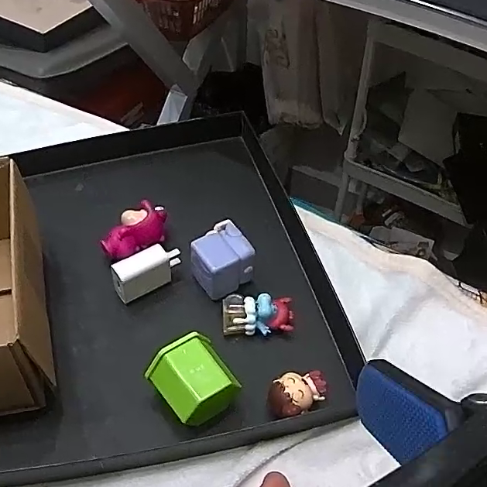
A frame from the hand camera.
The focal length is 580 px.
1. If you stuck a marker halfway between the lilac cube toy at pixel 221,255 and the white charger, which side of the marker would the white charger be on, left or right?
A. left
B. right
A. left
2. If the white charger were pushed directly away from the centre of the photo, which way would it move in the image, left or right?
A. right
B. left
B. left
3. To slide the black tray at pixel 124,455 away from the centre of the photo, which side of it should you push on, left or right?
A. right
B. left
A. right
4. A vertical line starts at the photo's centre and slides sideways. To cross the pink toy at pixel 135,228 before reaching a side edge, which way should it slide, left or right?
A. right
B. left
B. left
